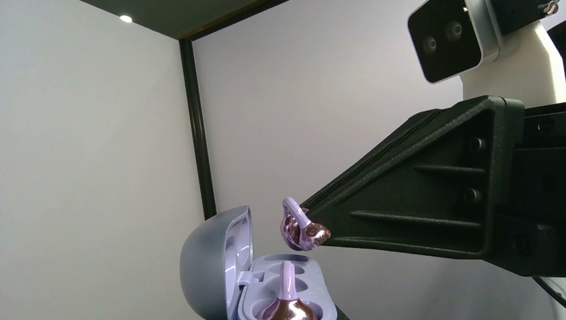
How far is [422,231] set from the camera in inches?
4.73

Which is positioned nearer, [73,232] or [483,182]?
[483,182]

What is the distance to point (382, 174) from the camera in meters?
0.12

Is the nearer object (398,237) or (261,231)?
(398,237)

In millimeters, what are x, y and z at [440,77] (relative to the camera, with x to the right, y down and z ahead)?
(84, -46, 156)

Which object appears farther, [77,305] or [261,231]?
[261,231]

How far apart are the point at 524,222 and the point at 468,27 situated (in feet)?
0.29

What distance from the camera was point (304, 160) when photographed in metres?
0.78

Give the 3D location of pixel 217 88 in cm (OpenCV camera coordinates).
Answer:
(-21.0, -22.7, 89.1)

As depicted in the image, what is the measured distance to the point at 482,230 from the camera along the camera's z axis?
11.5 cm

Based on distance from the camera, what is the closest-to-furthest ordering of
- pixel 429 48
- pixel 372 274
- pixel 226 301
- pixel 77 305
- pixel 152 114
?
pixel 226 301 → pixel 429 48 → pixel 77 305 → pixel 372 274 → pixel 152 114

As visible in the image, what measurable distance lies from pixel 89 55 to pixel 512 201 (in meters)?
0.80

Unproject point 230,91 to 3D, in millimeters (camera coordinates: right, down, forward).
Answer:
(-164, -212, 870)

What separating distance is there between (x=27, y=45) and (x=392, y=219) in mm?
728

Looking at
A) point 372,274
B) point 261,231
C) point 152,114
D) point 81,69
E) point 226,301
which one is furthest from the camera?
point 261,231

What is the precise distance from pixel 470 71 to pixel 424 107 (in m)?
0.54

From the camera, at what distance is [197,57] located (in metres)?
0.92

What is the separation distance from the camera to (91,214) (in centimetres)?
61.3

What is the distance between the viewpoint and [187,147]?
2.933ft

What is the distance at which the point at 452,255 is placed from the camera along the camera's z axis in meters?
0.12

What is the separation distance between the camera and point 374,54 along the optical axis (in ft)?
2.24

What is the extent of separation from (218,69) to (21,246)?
0.63 metres

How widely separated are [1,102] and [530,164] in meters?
0.72
